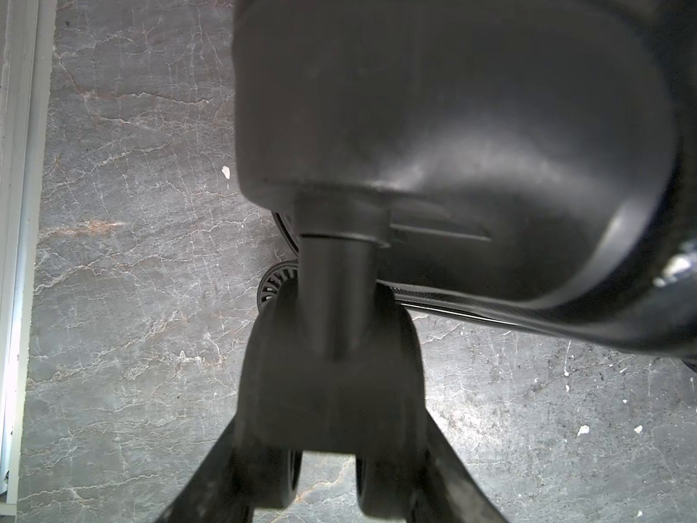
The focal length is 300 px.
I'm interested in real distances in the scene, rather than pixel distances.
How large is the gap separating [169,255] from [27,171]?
13.8 centimetres

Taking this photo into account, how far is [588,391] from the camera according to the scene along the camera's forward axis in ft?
0.925

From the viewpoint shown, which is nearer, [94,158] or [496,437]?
[94,158]

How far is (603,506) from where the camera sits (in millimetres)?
287

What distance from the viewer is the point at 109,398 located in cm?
23.9

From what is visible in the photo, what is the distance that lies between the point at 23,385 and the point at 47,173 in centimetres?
16.7

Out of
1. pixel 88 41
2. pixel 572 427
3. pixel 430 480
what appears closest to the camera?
pixel 430 480

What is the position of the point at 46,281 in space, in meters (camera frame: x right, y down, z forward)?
(-0.252, 0.016, 0.231)

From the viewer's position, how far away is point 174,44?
0.772 feet

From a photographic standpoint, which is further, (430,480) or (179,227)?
(179,227)

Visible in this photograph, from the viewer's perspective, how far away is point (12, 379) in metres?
0.238

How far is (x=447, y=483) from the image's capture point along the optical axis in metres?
0.067

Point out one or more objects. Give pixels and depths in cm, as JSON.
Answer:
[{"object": "aluminium rail", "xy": [5, 272], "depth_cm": 24.2}]

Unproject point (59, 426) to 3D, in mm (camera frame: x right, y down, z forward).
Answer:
(-243, 130, 236)

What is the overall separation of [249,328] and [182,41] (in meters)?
0.233

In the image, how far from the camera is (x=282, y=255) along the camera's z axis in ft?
0.819

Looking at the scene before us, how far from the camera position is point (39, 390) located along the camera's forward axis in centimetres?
23.4

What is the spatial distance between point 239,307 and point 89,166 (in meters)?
0.166
